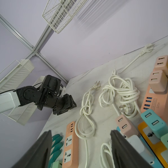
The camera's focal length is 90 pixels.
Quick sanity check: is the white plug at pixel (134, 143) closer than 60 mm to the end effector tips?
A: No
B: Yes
A
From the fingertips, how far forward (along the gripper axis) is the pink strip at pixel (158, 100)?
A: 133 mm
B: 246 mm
A
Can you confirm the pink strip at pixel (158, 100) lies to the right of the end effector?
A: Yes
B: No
A
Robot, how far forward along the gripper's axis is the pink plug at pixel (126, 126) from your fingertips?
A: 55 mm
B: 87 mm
B
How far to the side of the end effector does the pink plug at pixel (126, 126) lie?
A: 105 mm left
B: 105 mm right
B
